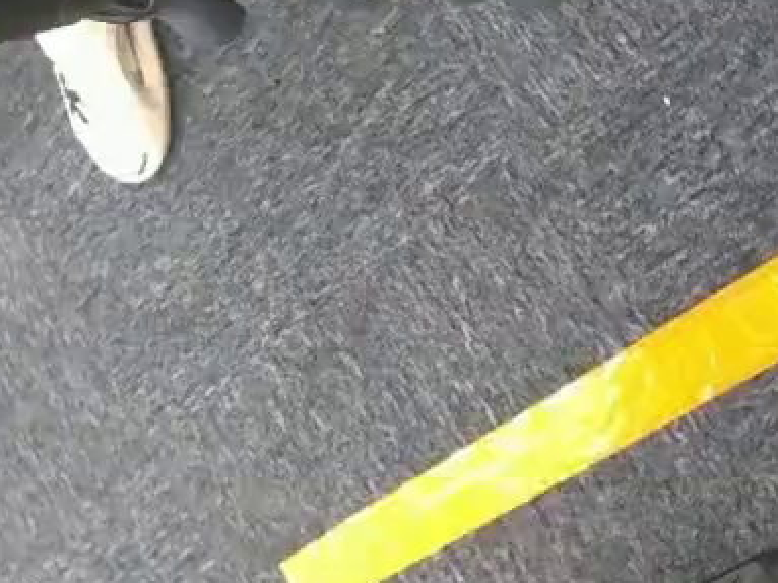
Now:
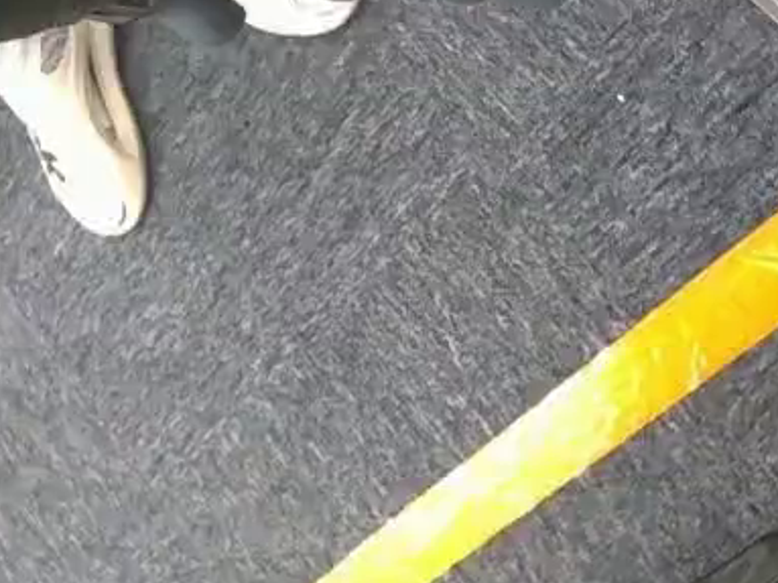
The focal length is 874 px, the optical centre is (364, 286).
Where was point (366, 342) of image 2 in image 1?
[378, 317]
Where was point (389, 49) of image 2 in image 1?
[432, 23]
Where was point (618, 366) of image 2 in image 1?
[632, 370]
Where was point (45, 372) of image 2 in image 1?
[50, 310]
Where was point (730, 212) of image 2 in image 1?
[765, 229]
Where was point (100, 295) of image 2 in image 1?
[112, 240]
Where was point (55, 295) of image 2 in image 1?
[66, 235]
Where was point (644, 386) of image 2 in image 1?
[656, 393]
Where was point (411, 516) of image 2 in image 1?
[406, 495]
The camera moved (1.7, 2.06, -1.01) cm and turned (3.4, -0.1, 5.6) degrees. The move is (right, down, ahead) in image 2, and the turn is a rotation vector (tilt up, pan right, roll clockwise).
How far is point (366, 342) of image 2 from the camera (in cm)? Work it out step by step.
Same point in image 1: (378, 317)
Lens distortion: small
With the camera's turn undone = (378, 317) rotated by (-3.4, 0.1, -5.6) degrees = (385, 367)
Shift in y = 367 - 342 = 25 px
Pixels from centre = 367 - 286 = 81 px
Depth = (focal length · move down - pixels from centre · move ahead) / shift = (874 · 2.06 - 81 · (-1.01)) / 25 = (1800.44 - (-81.81)) / 25 = 1882.25 / 25 = 75.3 cm
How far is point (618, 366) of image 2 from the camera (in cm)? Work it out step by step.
Same point in image 1: (632, 370)
Lens distortion: small
With the camera's turn undone = (632, 370) rotated by (-3.4, 0.1, -5.6) degrees = (645, 396)
Shift in y = 396 - 366 = 30 px
Pixels from centre = 396 - 286 = 110 px
Depth = (focal length · move down - pixels from centre · move ahead) / shift = (874 · 2.06 - 110 · (-1.01)) / 30 = (1800.44 - (-111.1)) / 30 = 1911.54 / 30 = 63.7 cm
